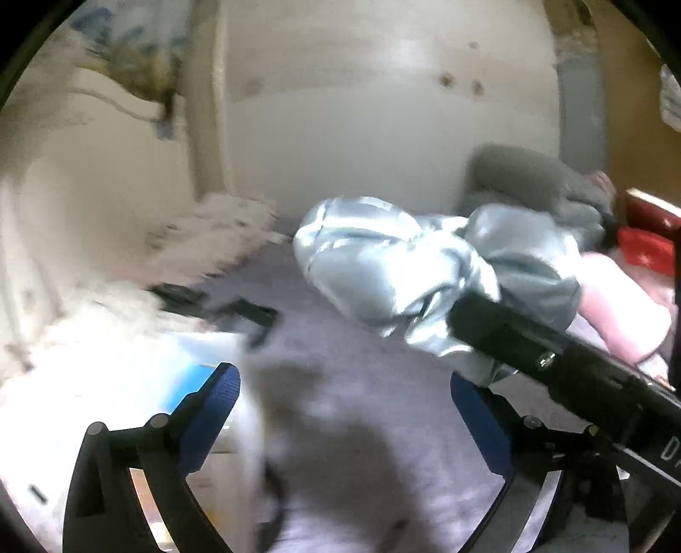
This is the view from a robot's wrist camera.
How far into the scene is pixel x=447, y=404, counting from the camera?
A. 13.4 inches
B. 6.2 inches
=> A
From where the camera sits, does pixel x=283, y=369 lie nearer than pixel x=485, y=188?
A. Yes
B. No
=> A
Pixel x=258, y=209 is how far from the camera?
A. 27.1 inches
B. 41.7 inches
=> B
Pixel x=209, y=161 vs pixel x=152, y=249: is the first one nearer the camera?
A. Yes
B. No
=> B
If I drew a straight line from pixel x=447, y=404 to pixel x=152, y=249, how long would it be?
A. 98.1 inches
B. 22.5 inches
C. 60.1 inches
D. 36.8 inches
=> D
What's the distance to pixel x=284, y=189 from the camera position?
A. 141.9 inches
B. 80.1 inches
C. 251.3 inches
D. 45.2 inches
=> D
